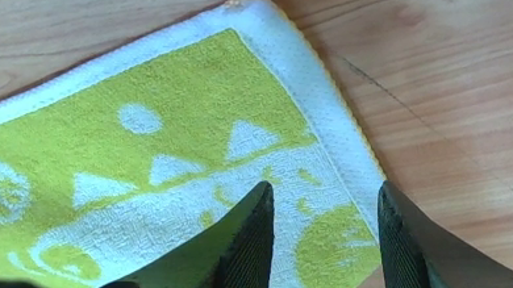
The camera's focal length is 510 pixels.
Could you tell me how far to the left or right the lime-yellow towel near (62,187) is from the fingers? Left by 10.1 centimeters
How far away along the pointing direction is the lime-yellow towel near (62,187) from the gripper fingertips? 2.6 centimeters
